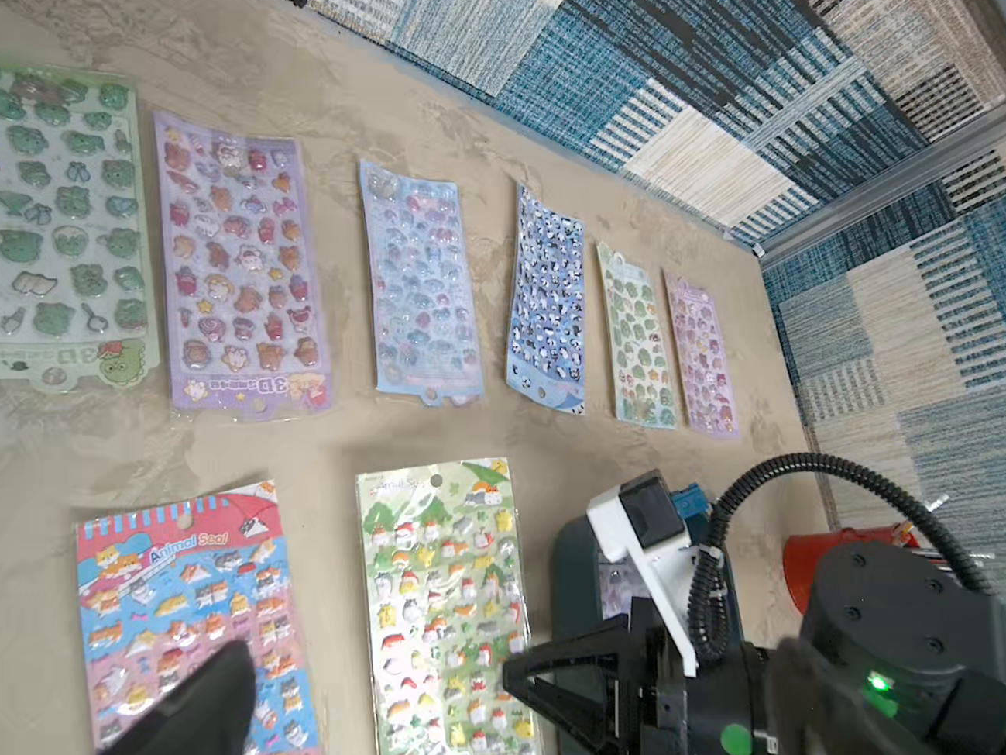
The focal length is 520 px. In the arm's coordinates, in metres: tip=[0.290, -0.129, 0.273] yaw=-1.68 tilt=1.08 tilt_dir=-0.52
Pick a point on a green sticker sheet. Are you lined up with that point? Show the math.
Green sticker sheet: pixel (37, 270)
Where the gripper would land if lowered vertically: (236, 655)
Gap right in the image ~ -0.139 m
Gap up in the image ~ 0.176 m
Image right, in the arm's axes = (cos(yaw), sin(yaw)) = (cos(-1.68), sin(-1.68)) = (-0.109, -0.994)
Image up, in the arm's axes = (-sin(yaw), cos(yaw)) = (0.994, -0.109)
Move = gap right * image right + gap up * image up = -0.139 * (-0.109, -0.994) + 0.176 * (0.994, -0.109) = (0.190, 0.119) m
New position = tip + move = (0.290, -0.129) + (0.190, 0.119) = (0.480, -0.010) m
Length of the move = sqrt(0.190**2 + 0.119**2) = 0.224 m
Lined up (within 0.02 m)? 0.224 >= 0.02, so no
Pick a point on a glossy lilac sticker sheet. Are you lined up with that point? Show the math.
Glossy lilac sticker sheet: pixel (429, 367)
Where the gripper would land if lowered vertically: (236, 655)
Gap right in the image ~ 0.097 m
Gap up in the image ~ 0.188 m
Image right, in the arm's axes = (cos(yaw), sin(yaw)) = (cos(-1.68), sin(-1.68)) = (-0.109, -0.994)
Image up, in the arm's axes = (-sin(yaw), cos(yaw)) = (0.994, -0.109)
Move = gap right * image right + gap up * image up = 0.097 * (-0.109, -0.994) + 0.188 * (0.994, -0.109) = (0.176, -0.117) m
New position = tip + move = (0.290, -0.129) + (0.176, -0.117) = (0.466, -0.246) m
Length of the move = sqrt(0.176**2 + (-0.117)**2) = 0.211 m
Lined up (within 0.02 m)? 0.211 >= 0.02, so no
